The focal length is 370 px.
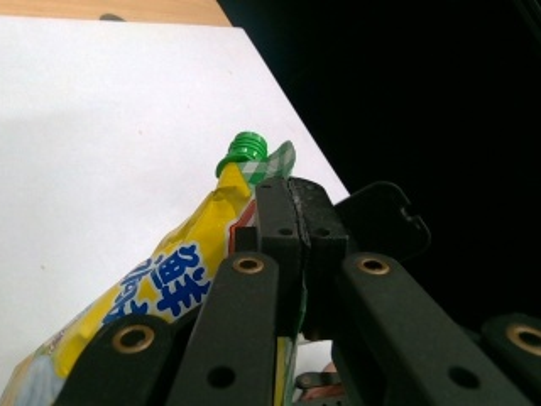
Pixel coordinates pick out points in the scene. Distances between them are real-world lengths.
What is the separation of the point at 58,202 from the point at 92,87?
124mm

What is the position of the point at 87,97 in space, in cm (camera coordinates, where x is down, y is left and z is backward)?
(-9.4, 16.3, -31.7)

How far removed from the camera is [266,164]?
129 mm

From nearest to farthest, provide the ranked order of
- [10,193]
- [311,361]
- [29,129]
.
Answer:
[10,193], [29,129], [311,361]

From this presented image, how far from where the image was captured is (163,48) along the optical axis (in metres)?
0.423

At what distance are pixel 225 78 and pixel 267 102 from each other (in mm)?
80

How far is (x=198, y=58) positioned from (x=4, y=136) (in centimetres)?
27.1

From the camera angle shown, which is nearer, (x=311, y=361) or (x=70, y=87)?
(x=70, y=87)

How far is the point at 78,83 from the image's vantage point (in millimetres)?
317

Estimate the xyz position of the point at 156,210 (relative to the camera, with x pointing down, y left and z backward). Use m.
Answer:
(0.007, 0.102, -0.322)

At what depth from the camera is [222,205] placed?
123 millimetres

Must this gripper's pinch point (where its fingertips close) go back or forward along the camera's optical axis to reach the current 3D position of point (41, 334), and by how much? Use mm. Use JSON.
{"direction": "forward", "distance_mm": 107}

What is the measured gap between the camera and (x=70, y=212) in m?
0.264

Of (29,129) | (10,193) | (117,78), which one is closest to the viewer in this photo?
(10,193)

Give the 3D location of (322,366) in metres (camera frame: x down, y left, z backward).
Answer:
(0.174, -0.055, -0.393)

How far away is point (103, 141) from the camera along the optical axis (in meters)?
0.312

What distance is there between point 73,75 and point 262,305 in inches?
13.20

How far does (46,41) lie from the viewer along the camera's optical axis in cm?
31.1

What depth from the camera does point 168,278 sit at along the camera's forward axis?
0.386ft

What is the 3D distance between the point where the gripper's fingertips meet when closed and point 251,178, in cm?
2.1

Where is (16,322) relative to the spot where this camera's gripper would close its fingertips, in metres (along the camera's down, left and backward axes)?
(0.070, 0.157, -0.100)

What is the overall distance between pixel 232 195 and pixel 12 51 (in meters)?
0.280

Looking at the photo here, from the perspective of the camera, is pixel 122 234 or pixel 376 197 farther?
pixel 376 197

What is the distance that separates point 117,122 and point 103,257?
0.132 m

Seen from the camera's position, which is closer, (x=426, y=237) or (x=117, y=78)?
(x=426, y=237)

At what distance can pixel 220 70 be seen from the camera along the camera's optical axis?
0.488m

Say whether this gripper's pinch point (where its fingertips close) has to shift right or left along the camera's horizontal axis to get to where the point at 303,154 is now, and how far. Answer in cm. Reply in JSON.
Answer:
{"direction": "right", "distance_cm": 4.5}
